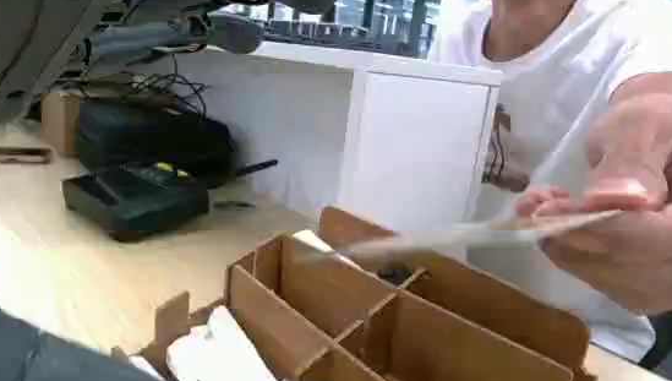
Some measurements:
**Question:** I'd like the distance from the camera to the cardboard divider box at (419, 357).
**Answer:** Approximately 11.2 inches.

**Question:** Need to know if the point at (398, 320) is further from the camera than the point at (67, 119).
**Answer:** No.

**Question:** Report the depth value at the point at (496, 316).
**Answer:** Approximately 10.9 inches.

**Question:** Work out how far the point at (318, 260) is from the camera's viewpoint.
**Answer:** Approximately 12.8 inches.

**Question:** Work out how far the cardboard divider box at (419, 357) is from the point at (67, 119).
**Answer:** Approximately 25.8 inches.

**Question:** How far away does the point at (251, 380) sit from the point where this was shot?
**Answer:** Approximately 10.9 inches.

**Question:** Estimate how far the point at (251, 380) lies from the point at (518, 364) in the physical scene.
**Answer:** Approximately 5.3 inches.

